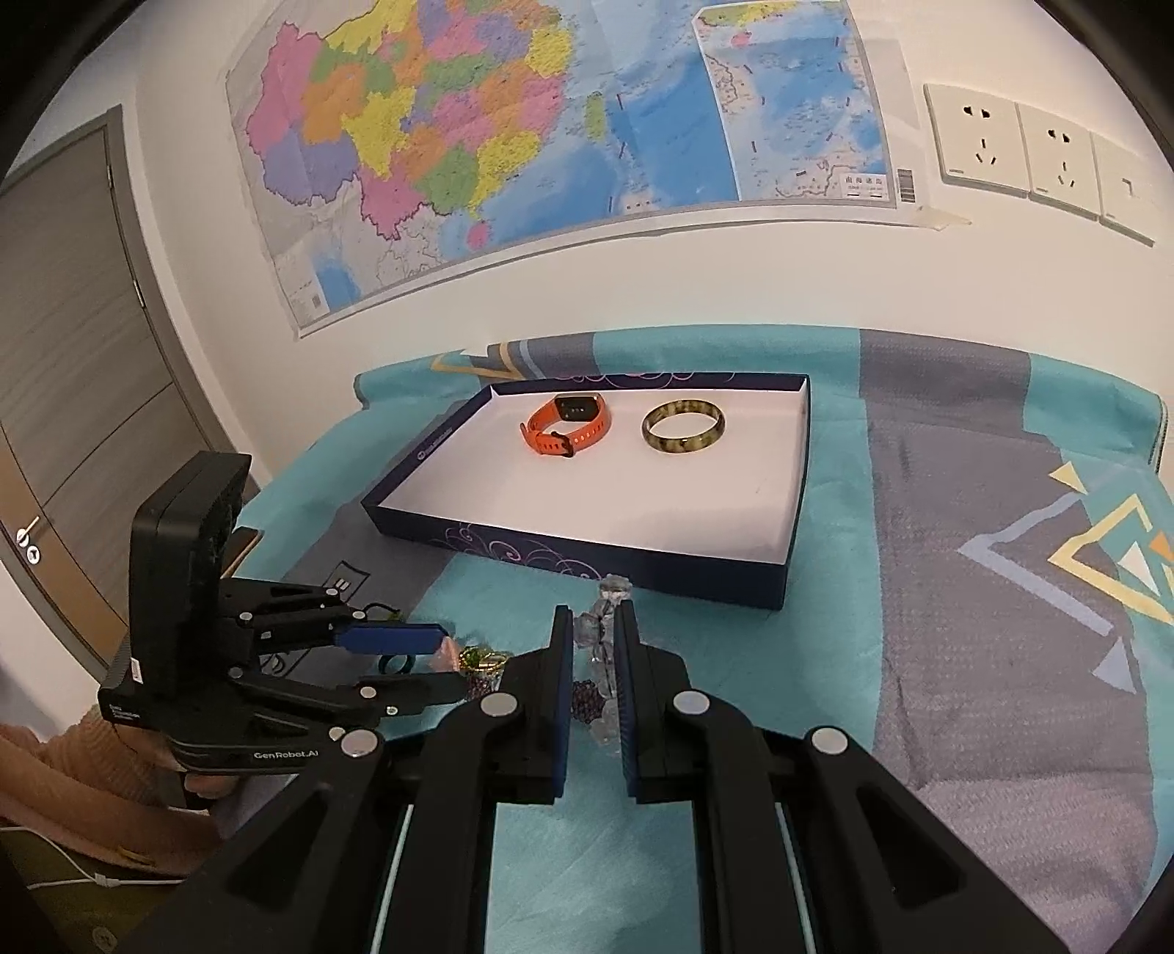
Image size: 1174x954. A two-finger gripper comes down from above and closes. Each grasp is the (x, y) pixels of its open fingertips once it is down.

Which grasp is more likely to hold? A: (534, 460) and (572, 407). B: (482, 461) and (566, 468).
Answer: A

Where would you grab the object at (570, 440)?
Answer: [[514, 449], [620, 414]]

